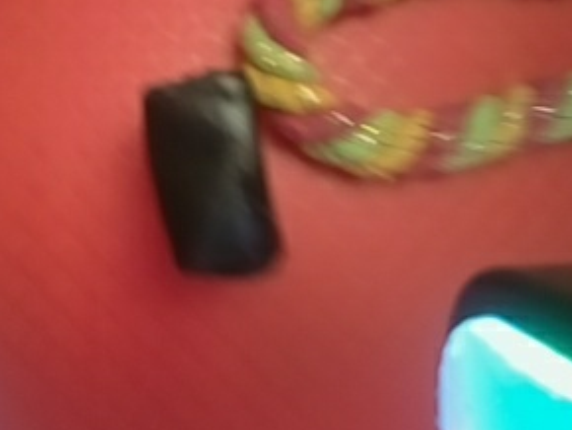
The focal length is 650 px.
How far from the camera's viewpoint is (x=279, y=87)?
166 millimetres

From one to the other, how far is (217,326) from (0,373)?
59 mm

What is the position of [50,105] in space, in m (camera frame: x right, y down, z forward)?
(-0.065, -0.030, 0.173)

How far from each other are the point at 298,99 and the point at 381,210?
43 mm

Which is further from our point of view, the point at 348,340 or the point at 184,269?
the point at 348,340

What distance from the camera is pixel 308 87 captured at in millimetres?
166

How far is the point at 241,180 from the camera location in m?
0.13

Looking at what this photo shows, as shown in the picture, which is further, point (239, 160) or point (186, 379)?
point (186, 379)

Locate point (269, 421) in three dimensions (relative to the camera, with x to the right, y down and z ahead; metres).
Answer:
(-0.004, 0.056, 0.183)

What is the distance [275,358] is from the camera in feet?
0.60

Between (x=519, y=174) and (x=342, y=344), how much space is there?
7.1 centimetres

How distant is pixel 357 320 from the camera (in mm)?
187

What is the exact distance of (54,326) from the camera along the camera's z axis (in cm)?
17.3

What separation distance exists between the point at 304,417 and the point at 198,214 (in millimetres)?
81

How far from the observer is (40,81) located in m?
0.17

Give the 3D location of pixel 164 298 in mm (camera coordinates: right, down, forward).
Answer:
(-33, 23, 178)

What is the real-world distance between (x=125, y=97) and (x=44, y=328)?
2.61 inches

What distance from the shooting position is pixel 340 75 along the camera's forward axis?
0.19 metres

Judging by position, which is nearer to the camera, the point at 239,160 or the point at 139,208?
the point at 239,160

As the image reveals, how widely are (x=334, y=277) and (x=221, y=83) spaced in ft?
0.25

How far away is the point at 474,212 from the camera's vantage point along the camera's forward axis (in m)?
0.19
